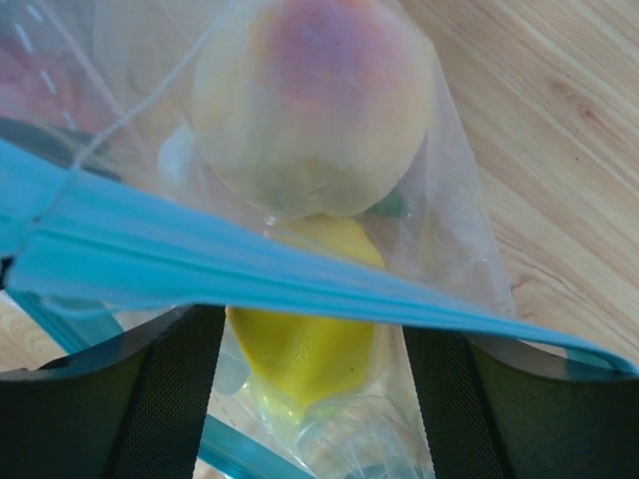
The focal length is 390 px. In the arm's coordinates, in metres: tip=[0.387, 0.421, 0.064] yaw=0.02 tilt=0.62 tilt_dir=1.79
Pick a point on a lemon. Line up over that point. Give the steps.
Lemon: pixel (312, 356)
Going straight down, the gripper lands at: (325, 256)
Error right in the image ≈ 0.002 m
Error up in the image ≈ -0.019 m
Image right, in the arm's axes = (cos(yaw), sin(yaw)) = (cos(0.02), sin(0.02)) = (1.000, 0.020)
Image up, in the arm's axes = (-sin(yaw), cos(yaw)) = (-0.020, 1.000)
Move = error right * image right + error up * image up = 0.002 * (1.000, 0.020) + (-0.019) * (-0.020, 1.000) = (0.002, -0.019) m
Goal = tip + move = (0.387, 0.421) + (0.002, -0.019) = (0.389, 0.402) m
Length of the move = sqrt(0.002^2 + (-0.019)^2) = 0.019 m
Already lined up (within 0.02 m)? 0.019 < 0.02, so yes
